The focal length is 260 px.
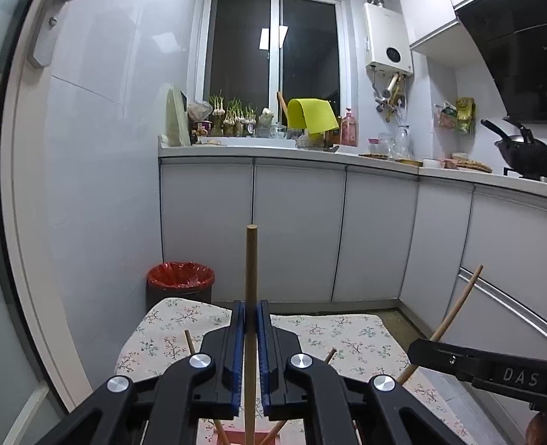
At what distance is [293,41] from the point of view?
1.630 meters

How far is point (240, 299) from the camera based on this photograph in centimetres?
119.1

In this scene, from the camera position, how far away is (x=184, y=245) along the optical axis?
1.118 meters

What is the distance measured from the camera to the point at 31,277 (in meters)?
0.199

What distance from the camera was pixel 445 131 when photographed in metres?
1.354

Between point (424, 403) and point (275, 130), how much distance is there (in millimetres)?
1638

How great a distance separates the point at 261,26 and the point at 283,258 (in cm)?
167.8

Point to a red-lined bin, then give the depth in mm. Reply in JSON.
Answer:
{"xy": [180, 275], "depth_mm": 1021}

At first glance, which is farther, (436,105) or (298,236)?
(436,105)

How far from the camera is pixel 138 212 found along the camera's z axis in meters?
0.842

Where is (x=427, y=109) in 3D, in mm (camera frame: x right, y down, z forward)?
(1001, -736, 1382)

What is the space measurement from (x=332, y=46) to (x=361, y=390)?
2.168m

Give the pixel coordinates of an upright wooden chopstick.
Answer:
(250,269)

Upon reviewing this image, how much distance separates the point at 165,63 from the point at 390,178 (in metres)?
1.153

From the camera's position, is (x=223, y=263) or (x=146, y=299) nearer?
(x=146, y=299)

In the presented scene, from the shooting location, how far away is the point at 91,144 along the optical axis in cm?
50.9

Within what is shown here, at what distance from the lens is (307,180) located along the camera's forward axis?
1.118m

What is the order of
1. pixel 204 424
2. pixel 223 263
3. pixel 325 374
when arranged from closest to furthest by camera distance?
pixel 325 374 < pixel 204 424 < pixel 223 263

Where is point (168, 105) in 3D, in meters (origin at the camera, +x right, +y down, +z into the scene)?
(-0.467, -0.543, 1.059)
